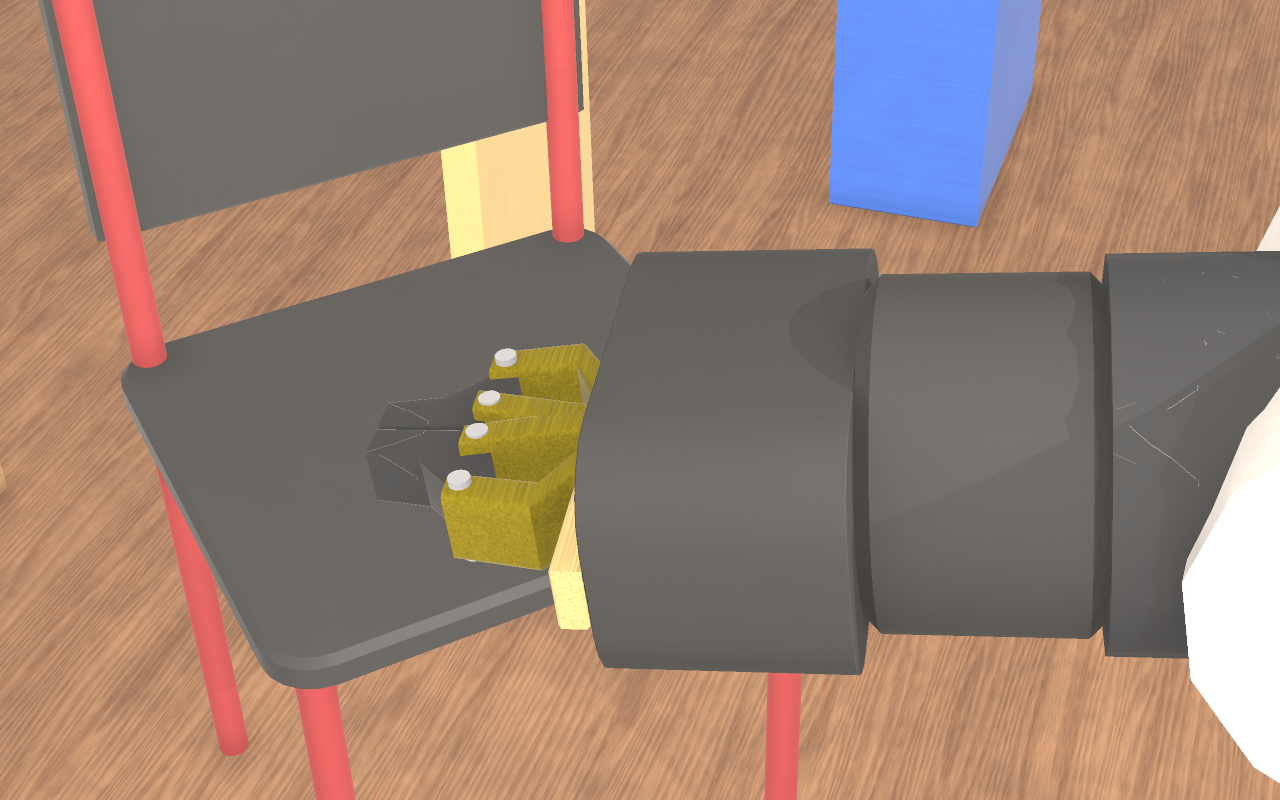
- Need depth of the surface at 1199,485 from the camera. Tell me briefly.
- Somewhere near 12.8 in.
- Need depth of the surface at 1135,465 from the camera. Tell me briefly.
- Somewhere near 12.8 in.
- Need depth of the surface at 489,455 from the camera. Tell me briefly.
- Somewhere near 14.8 in.
